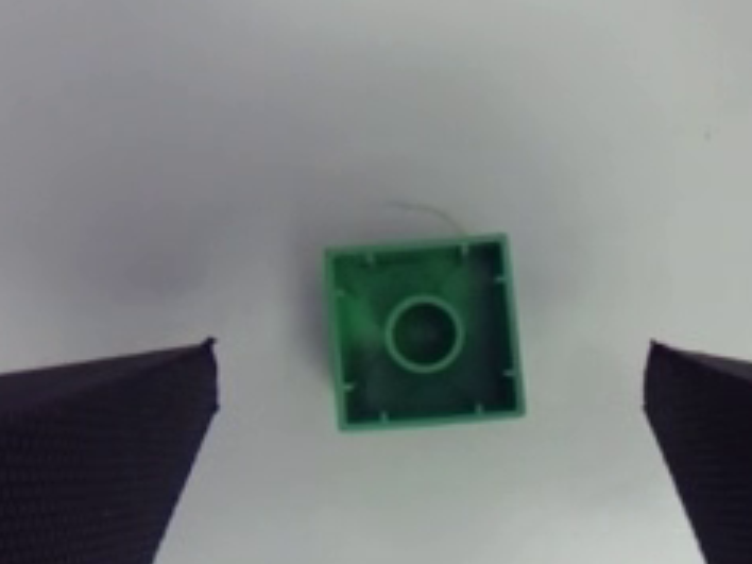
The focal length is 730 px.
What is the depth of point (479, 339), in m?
0.126
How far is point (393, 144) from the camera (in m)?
0.150
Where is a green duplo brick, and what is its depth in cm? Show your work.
Pixel: (422, 313)
Opposite edges: (334, 341), (515, 324)
Size in pixels = √((515 − 334)² + (341 − 324)²) = 182 px
Physical size ≈ 3.2 cm
Distance = focal length × physical size ÷ size in pixels = 730 × 3.2 ÷ 182 = 12.8 cm
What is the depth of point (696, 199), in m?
0.146
